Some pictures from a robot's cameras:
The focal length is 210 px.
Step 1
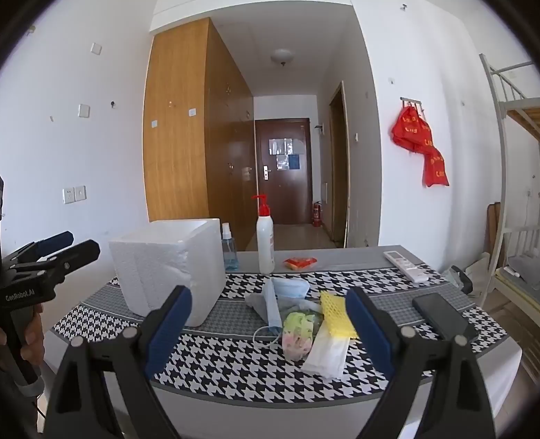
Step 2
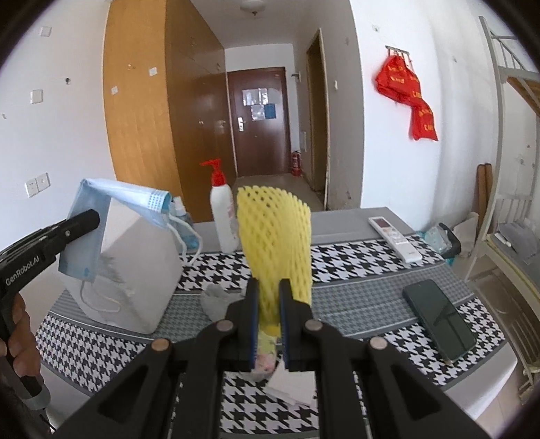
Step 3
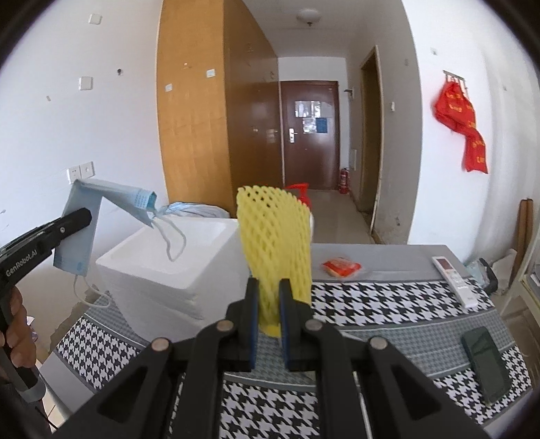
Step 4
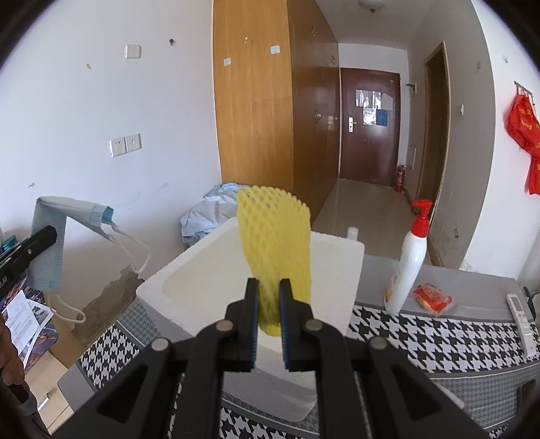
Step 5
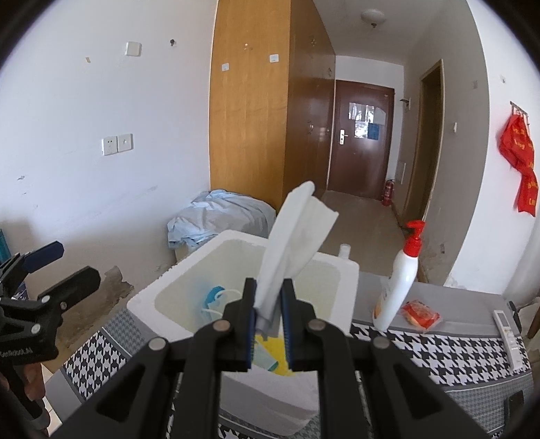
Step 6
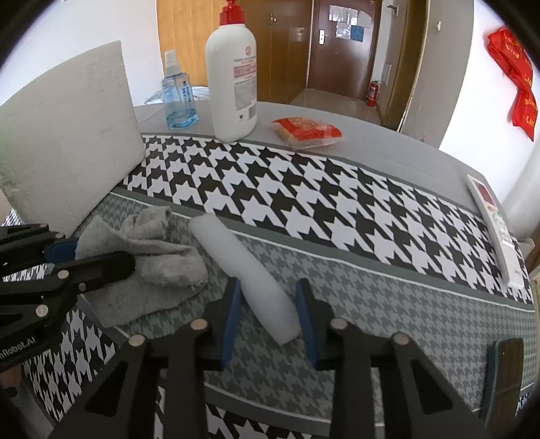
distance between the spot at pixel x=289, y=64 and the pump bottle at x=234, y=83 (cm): 243.6
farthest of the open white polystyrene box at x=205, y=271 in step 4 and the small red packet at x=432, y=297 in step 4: small red packet
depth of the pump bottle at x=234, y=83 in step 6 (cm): 19.2
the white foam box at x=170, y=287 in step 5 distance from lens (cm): 18.0
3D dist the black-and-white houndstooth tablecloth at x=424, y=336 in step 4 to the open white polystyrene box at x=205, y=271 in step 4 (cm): 35.6
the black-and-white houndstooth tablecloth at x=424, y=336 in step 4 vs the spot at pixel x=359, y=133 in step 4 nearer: black-and-white houndstooth tablecloth at x=424, y=336 in step 4
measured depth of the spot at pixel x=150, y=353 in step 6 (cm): 5.8
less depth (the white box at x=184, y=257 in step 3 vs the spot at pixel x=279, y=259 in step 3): spot at pixel x=279, y=259 in step 3
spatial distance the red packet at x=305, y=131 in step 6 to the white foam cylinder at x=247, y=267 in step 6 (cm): 17.2
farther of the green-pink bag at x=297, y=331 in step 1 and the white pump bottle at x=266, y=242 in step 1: white pump bottle
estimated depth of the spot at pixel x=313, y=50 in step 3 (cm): 265.4
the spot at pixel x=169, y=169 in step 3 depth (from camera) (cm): 151.4
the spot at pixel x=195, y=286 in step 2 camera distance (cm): 36.4
